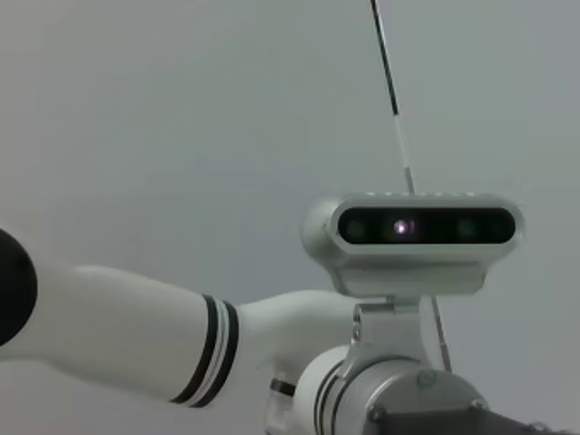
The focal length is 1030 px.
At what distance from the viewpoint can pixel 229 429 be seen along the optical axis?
74.8cm

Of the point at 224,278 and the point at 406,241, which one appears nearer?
the point at 406,241

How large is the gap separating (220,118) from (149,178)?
0.220ft

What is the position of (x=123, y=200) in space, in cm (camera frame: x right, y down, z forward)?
(-11.9, -1.3, 75.6)

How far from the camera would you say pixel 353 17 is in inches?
29.98

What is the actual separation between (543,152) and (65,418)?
0.393 metres

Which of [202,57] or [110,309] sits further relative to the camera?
[202,57]

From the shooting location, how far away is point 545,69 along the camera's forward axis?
760 millimetres

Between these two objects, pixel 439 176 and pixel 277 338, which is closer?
pixel 277 338

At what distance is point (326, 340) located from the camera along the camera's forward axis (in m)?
0.530

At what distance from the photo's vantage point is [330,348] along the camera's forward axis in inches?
20.59

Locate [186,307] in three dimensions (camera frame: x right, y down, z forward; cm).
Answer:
(-5.0, 4.4, 51.1)

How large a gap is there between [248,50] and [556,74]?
0.231 meters

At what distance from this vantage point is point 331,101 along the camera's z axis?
76.0 centimetres

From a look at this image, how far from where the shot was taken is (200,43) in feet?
2.496

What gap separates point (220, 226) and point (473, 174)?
190 mm

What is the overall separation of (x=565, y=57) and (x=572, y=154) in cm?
7.4

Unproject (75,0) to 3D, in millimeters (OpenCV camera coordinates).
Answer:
(-154, -157, 760)

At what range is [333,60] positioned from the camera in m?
0.761

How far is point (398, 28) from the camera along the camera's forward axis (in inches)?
29.98

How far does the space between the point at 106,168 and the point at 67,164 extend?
0.027m
